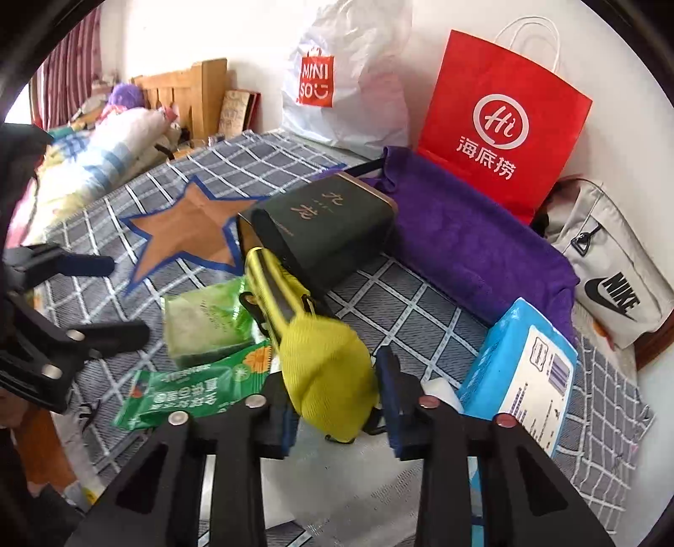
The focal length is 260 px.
Q1. Which is at a greater distance from the camera, the spot at x=140, y=166 or the spot at x=343, y=205?
a: the spot at x=140, y=166
b: the spot at x=343, y=205
A1. a

Q2. I'd like the distance from the camera to the spot at x=151, y=274.
a: 31.0 centimetres
b: 48.6 centimetres
c: 19.8 centimetres
d: 76.2 centimetres
A2. c

Q3. What's the camera's distance to the spot at x=193, y=250?
a: 73.7 centimetres
b: 40.7 centimetres
c: 22.5 centimetres
A3. c

Q4. What's the depth of the spot at x=351, y=243 in this frame?
a: 10.4 centimetres
b: 5.6 centimetres
c: 19.4 centimetres
A4. c

Q5. Could you estimate how far the spot at x=465, y=112 is from the camera?
a: 7.7 centimetres
b: 28.8 centimetres
c: 14.9 centimetres
A5. b

Q6. Any idea how far the spot at x=465, y=112 is from the spot at x=193, y=250?
a: 79.4 centimetres
b: 40.2 centimetres
A6. b

Q7. Say the depth of the spot at x=250, y=192.
a: 29.8 centimetres
b: 9.6 centimetres
c: 16.9 centimetres
A7. a

